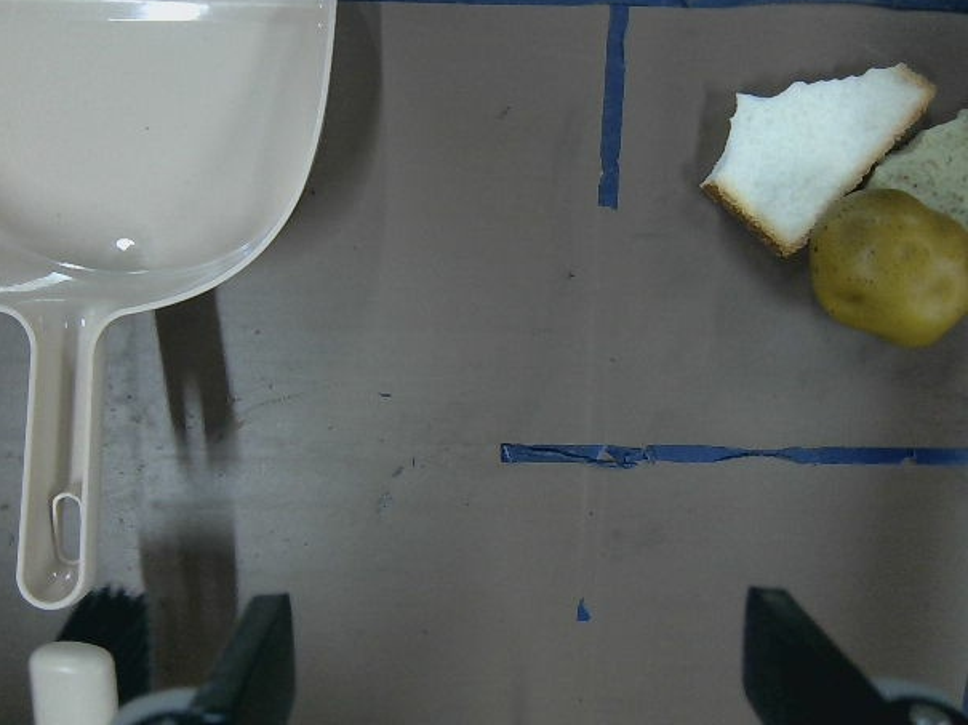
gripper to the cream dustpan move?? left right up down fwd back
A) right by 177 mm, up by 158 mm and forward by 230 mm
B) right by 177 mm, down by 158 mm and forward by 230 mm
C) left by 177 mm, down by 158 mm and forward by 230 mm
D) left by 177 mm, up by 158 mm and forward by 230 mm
D)
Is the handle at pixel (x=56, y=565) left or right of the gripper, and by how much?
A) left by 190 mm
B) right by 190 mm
A)
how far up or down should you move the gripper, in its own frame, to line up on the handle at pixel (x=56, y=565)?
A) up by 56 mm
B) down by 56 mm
B)
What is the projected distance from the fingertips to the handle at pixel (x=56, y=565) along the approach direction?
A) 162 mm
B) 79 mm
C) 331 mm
A)
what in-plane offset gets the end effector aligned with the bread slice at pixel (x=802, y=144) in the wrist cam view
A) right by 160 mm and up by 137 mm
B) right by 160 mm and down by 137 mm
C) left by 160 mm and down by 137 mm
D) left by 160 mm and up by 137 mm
A)
